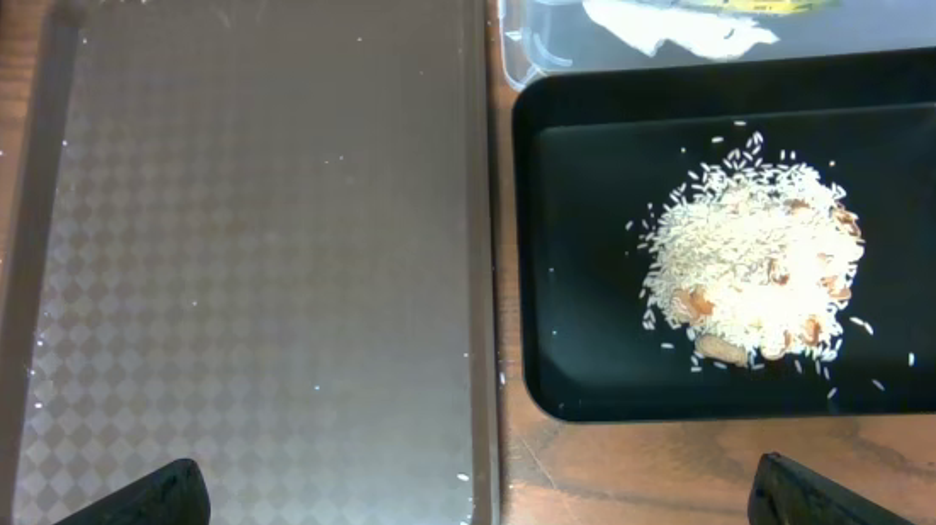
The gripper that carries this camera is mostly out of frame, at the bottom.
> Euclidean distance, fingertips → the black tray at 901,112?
36.7 centimeters
